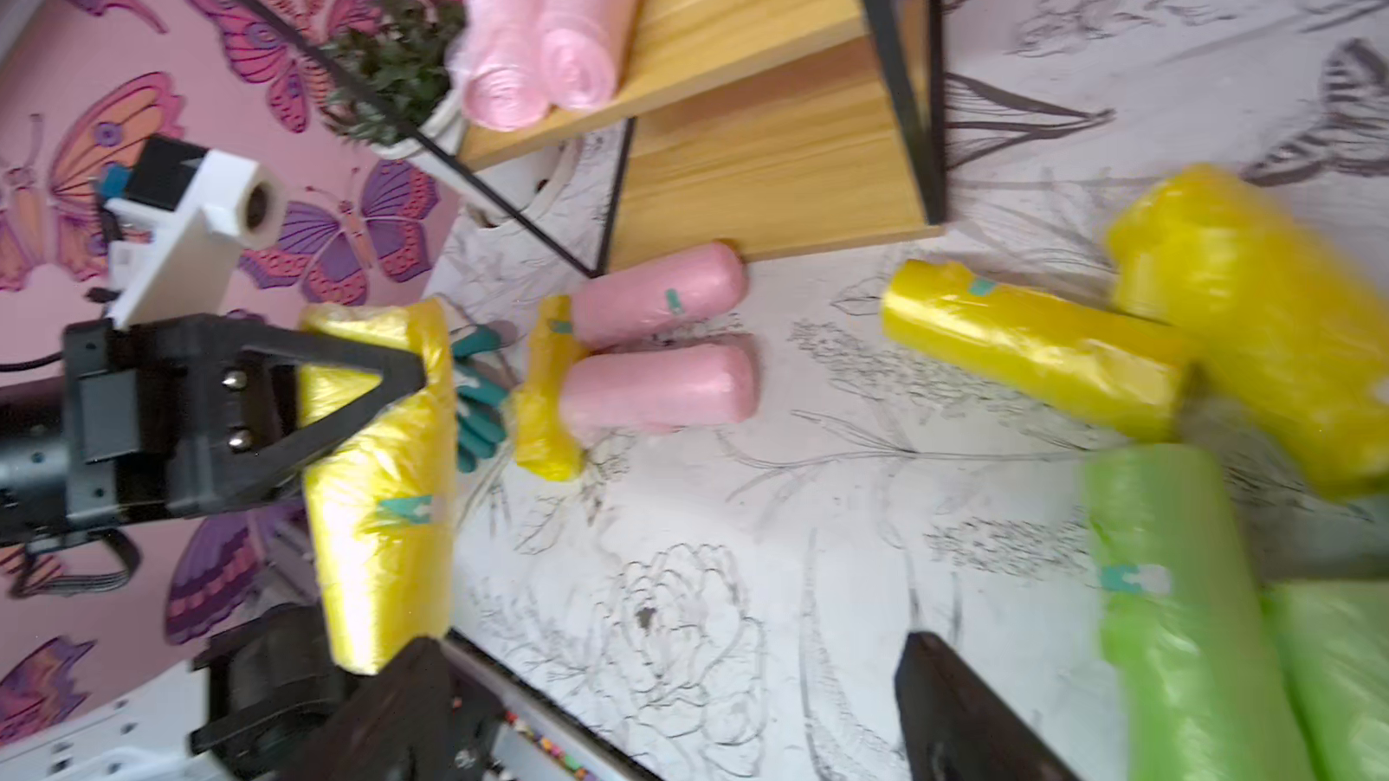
Am I right that the pale pink roll near (686, 287) is wider than 3.3 centimetres?
Yes
For this image, determine the depth of the yellow roll near (1107, 366).
Approximately 26.5 centimetres
Quick question, how long is the pale pink roll near (686, 287)?
Approximately 14.6 centimetres
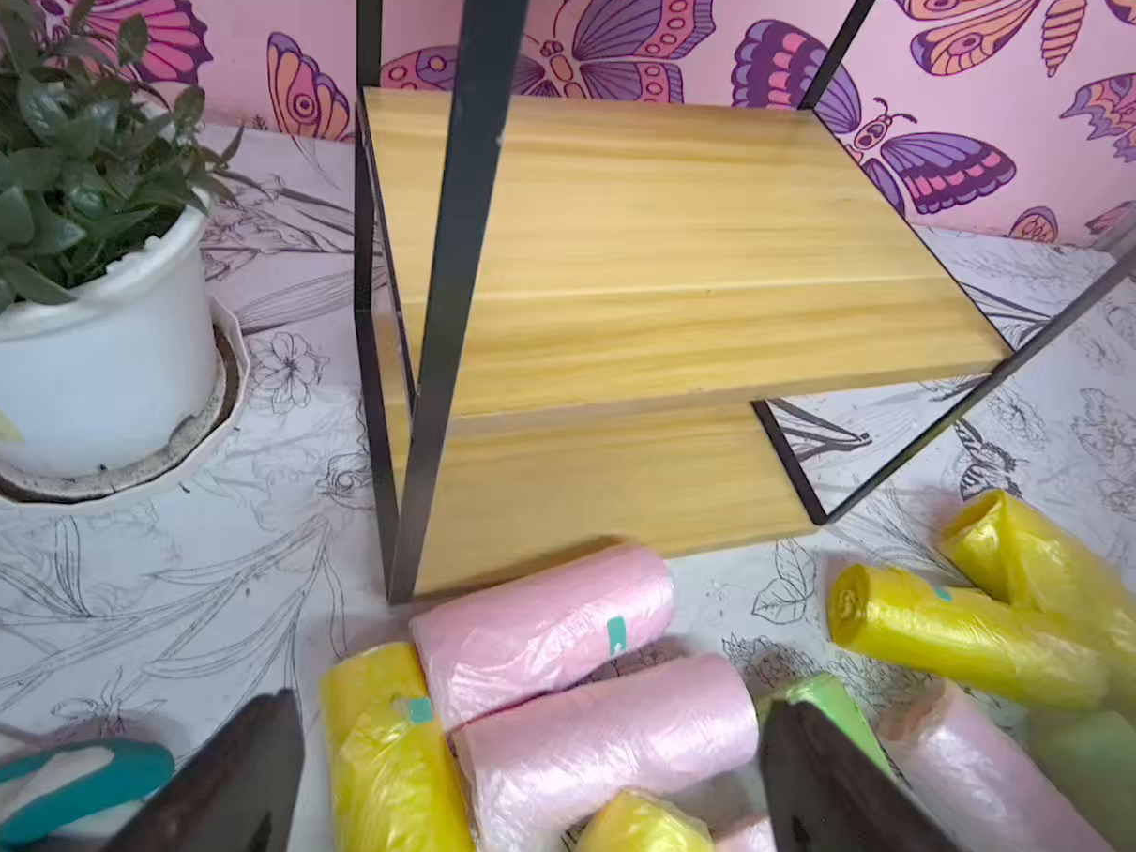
For this image, determine the depth of the pink roll near (519, 639).
Approximately 31.0 centimetres
Quick question, how long is the pink roll near (519, 639)?
Approximately 13.7 centimetres
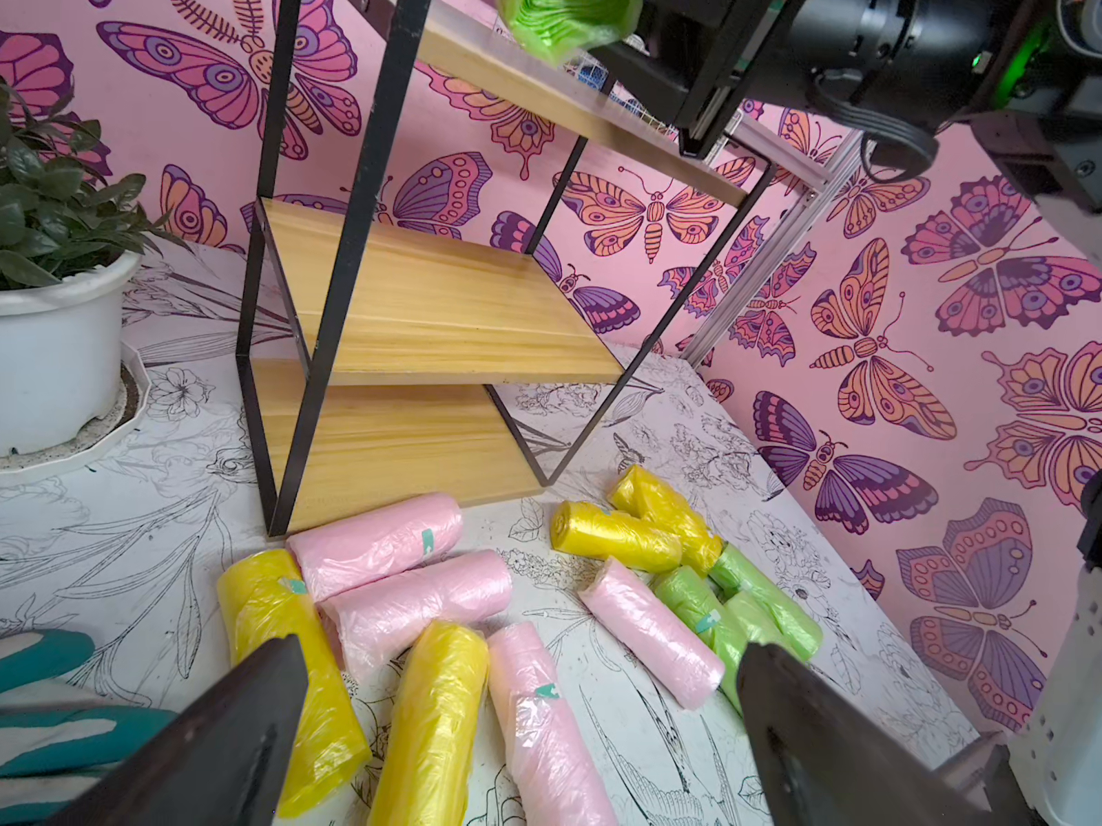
For this image, determine the depth of the labelled yellow roll near (598, 535).
Approximately 48.0 centimetres
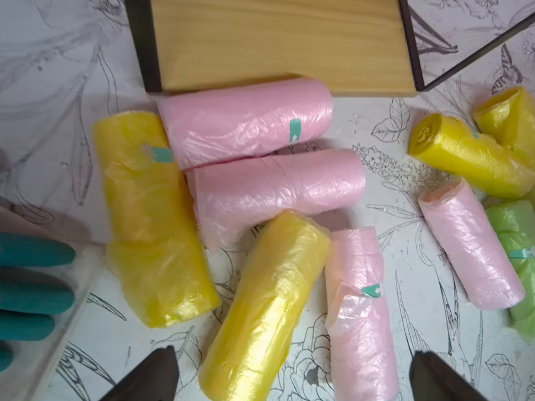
For this image, determine the depth of the labelled yellow roll near (464, 153).
Approximately 29.6 centimetres
